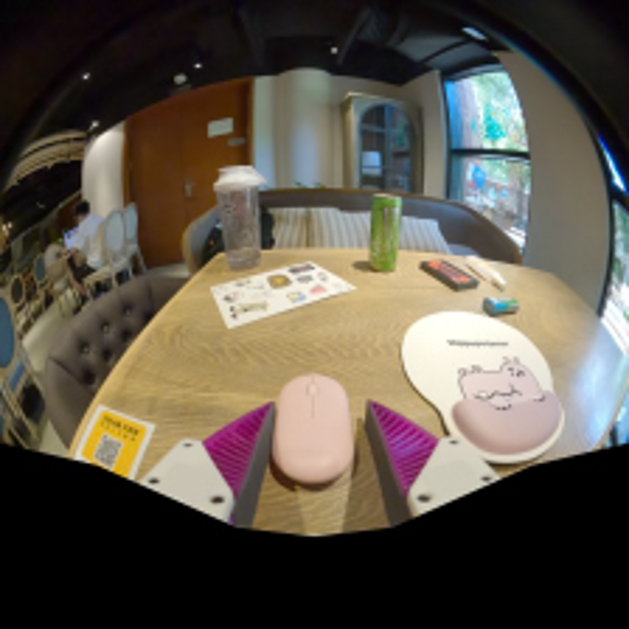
> Let me know the depth of the point at <307, 212>. No need to be exact. Use a full sentence.
The point at <307, 212> is at a depth of 4 feet.
> Estimate, in the real 3D scene, the distance from the point at <411, 130> to the point at <473, 178>. No need to be exact. Use a full sentence.
The point at <411, 130> and the point at <473, 178> sit about 3 feet from each other.
> I'm wondering how far the point at <237, 299> is from the point at <307, 212>. No need to be exact. Use a full sentence.
The distance separating the point at <307, 212> and the point at <237, 299> is roughly 4 feet.
> what depth is the point at <127, 343> at
No need to be exact. Use a full sentence.
In camera coordinates, the point at <127, 343> has a depth of 2 feet.
> Camera distance of the point at <411, 130>? No need to be exact. Use a full sentence.
Seen from the camera, the point at <411, 130> lies at a depth of 7 feet.
